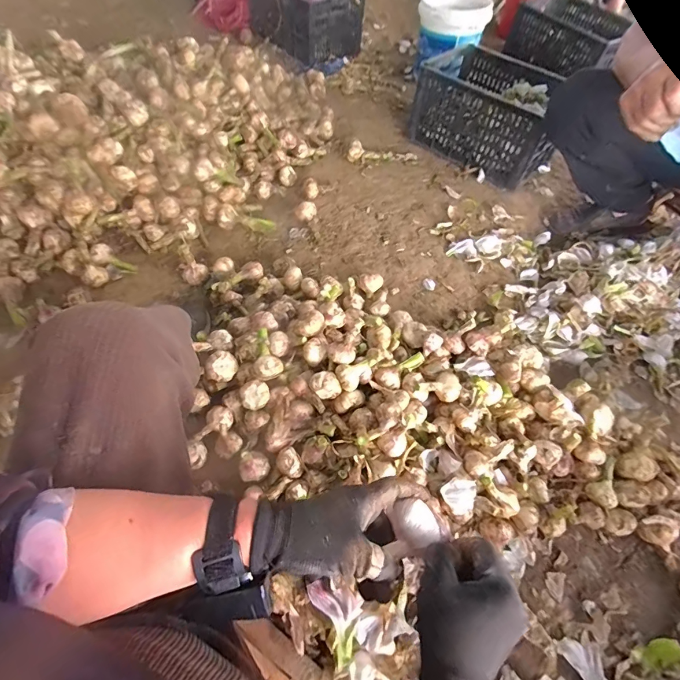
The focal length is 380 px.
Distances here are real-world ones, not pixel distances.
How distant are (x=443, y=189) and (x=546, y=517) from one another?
920mm

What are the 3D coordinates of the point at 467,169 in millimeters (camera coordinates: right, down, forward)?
(412, -550, 1214)

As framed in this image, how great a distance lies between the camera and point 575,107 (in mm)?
773

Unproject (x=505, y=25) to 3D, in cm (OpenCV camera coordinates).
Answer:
(71.8, -136.6, 163.3)

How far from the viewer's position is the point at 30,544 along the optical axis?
24.3 cm

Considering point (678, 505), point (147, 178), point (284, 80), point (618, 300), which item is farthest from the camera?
point (284, 80)

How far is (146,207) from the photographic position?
3.197 feet

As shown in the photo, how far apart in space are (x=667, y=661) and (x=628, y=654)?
52 mm

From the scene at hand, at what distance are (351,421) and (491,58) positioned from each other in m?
1.328

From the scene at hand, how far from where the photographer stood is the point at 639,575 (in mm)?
622

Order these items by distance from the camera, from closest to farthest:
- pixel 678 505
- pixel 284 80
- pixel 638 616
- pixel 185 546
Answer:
pixel 185 546, pixel 638 616, pixel 678 505, pixel 284 80

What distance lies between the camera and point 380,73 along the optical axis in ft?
5.284

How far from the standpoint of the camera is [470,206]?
1.113 metres

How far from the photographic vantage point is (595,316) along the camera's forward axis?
0.860 m

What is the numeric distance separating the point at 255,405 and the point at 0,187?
82.0 centimetres

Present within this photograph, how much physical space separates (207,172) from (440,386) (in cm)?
83.4

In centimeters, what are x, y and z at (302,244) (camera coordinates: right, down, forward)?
(-9.9, -25.2, 99.3)

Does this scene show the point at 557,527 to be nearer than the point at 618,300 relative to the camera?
Yes

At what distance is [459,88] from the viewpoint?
1.148 m

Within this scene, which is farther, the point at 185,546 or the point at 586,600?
the point at 586,600

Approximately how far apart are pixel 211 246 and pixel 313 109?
2.271 ft

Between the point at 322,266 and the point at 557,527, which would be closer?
the point at 557,527

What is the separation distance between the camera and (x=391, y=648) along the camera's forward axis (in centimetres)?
53.1
